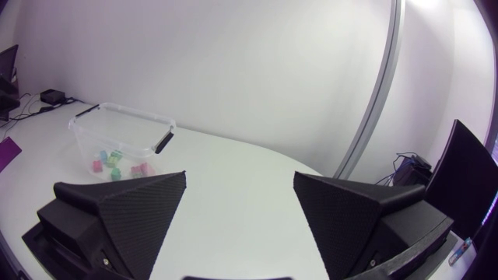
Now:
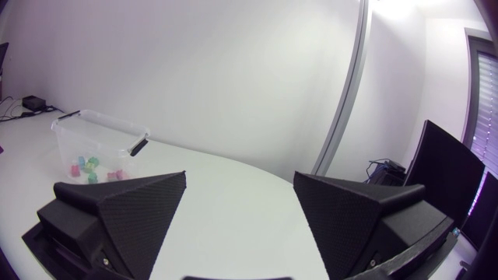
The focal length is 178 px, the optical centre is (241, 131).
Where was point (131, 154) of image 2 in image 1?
[156, 151]
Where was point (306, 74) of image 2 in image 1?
[338, 60]
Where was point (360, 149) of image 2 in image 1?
[389, 141]
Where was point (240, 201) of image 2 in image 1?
[269, 194]
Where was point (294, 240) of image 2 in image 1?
hidden
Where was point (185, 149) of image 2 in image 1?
[213, 137]
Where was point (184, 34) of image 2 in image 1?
[208, 18]
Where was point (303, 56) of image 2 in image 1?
[336, 41]
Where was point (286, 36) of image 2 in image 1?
[318, 19]
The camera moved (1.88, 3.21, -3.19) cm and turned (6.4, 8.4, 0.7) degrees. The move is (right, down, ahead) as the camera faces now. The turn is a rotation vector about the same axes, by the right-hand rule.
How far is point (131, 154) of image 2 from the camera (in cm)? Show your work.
Same point in image 1: (156, 151)
Lens distortion: too large to triangulate
Estimated depth ~ 34.8 cm
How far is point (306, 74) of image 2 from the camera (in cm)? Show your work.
Same point in image 1: (338, 60)
Lens distortion: too large to triangulate
Estimated depth ~ 83.0 cm
